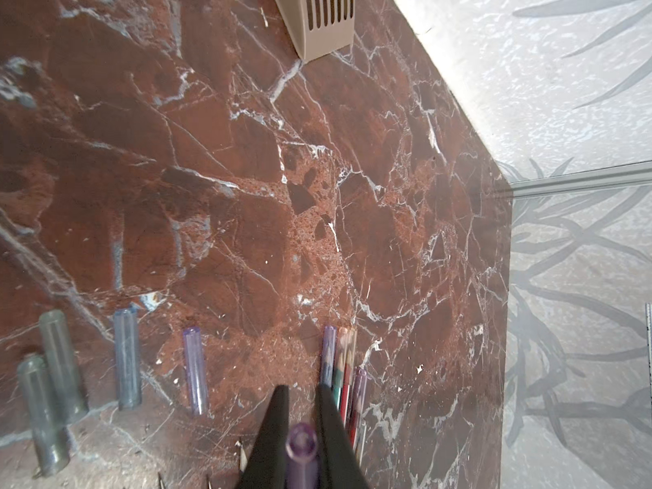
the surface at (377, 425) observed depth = 295 mm.
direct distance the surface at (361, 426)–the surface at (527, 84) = 553 mm.
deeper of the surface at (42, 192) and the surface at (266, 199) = The surface at (266, 199).
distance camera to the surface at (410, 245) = 355 mm.
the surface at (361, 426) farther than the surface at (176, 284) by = 123 mm.
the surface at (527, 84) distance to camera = 487 mm.
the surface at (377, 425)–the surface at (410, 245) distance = 194 mm.
